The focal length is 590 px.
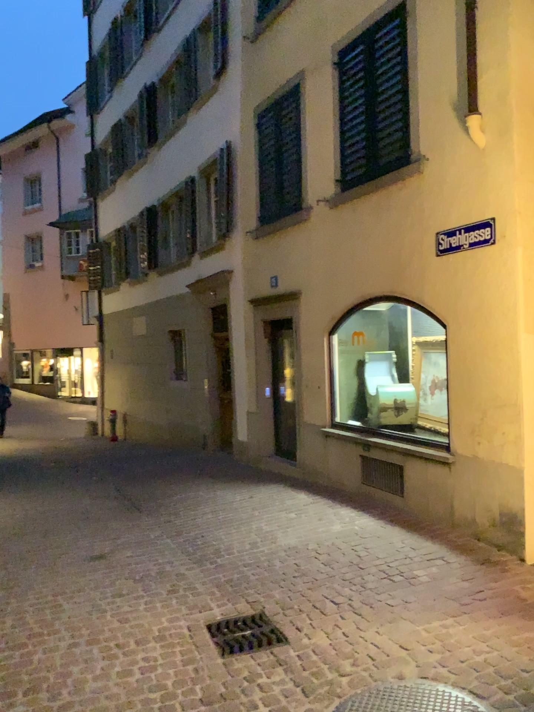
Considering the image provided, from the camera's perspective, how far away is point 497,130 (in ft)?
14.8

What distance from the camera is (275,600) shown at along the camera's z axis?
3812 millimetres

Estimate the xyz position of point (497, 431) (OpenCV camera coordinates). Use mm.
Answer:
(1809, 647, 4594)

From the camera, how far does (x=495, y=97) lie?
178 inches

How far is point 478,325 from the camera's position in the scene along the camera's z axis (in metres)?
4.70

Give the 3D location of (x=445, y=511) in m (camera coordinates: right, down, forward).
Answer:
(1.50, 1.37, 4.93)

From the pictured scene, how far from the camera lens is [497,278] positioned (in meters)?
4.59

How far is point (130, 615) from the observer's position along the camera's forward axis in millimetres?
3678

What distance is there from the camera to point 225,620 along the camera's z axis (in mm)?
3570

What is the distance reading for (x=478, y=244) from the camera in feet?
15.2

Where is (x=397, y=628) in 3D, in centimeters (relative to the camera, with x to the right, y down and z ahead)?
(74, 156, 329)

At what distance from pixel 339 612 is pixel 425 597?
0.57 meters

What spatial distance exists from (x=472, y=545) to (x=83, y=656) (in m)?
3.00

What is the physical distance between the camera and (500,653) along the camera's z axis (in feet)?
9.71
